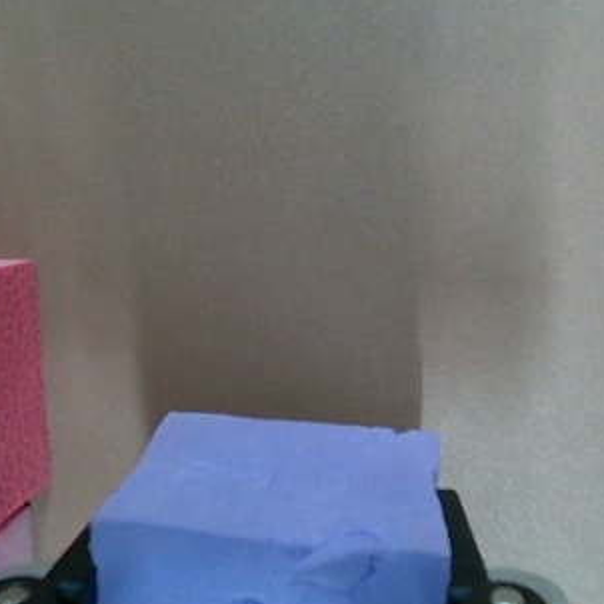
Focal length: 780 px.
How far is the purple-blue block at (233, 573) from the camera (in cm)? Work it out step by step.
Physical size ≈ 5.5 cm
Opposite edges: (99, 570), (447, 580)
Apparent size = √((447 - 99)² + (580 - 570)²) = 348 px
Depth = focal length × physical size / apparent size = 780 × 5.5 / 348 = 12.3 cm
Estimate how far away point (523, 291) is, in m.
0.19
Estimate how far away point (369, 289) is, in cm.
19.2
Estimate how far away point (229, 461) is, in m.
0.15
